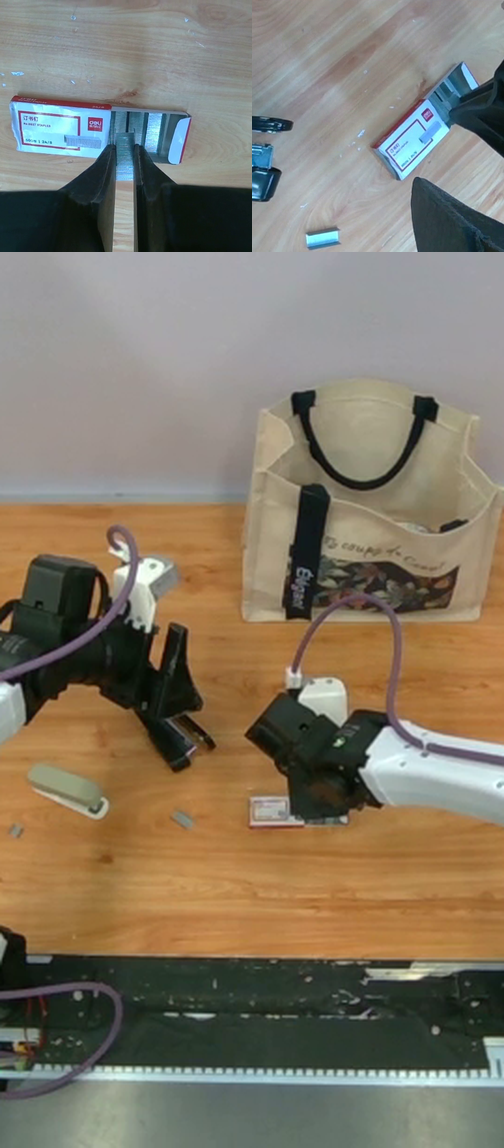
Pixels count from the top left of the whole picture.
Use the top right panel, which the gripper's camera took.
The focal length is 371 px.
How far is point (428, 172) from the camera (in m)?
0.35
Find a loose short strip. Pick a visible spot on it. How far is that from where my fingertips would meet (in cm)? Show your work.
Where the fingertips would meet: pixel (326, 184), depth ≈ 14.9 cm
Loose short strip: pixel (323, 239), depth ≈ 31.6 cm
Forward = object depth − fingertip depth = 31.6 − 14.9 = 16.7 cm
Right of the fingertips ≈ -0.4 cm
Down from the fingertips ≈ 6.7 cm
Distance = √(forward² + right² + down²) = √(16.7² + (-0.4)² + 6.7²) = 18.0 cm
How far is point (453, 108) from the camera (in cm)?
32.4
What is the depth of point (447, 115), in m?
0.34
